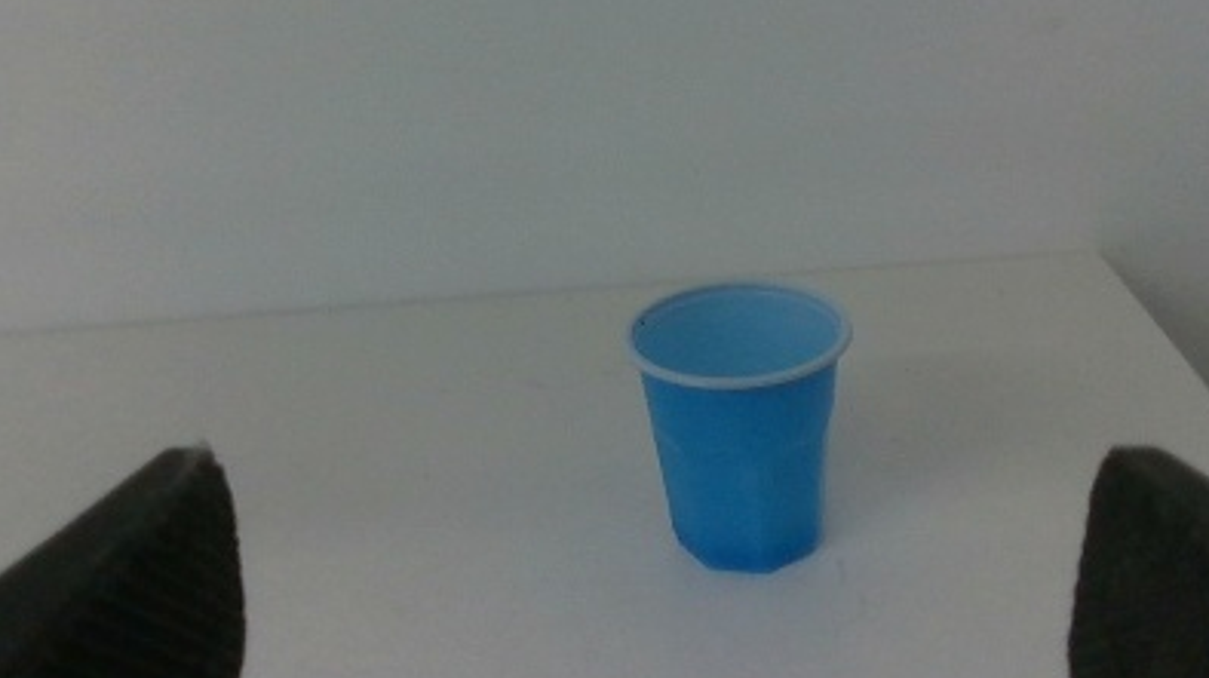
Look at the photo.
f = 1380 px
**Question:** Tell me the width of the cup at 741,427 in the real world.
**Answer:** about 5.4 cm

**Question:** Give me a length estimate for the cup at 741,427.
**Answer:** about 9.2 cm

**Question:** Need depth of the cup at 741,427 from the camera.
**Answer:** about 41.0 cm

